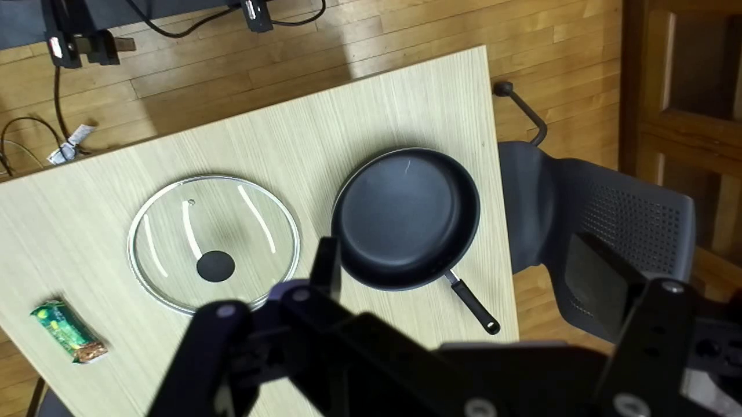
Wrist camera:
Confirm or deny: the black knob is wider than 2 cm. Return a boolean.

true

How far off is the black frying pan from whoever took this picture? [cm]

80.6

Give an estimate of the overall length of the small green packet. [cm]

12.9

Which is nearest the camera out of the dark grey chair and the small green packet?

small green packet

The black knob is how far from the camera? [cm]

67.5

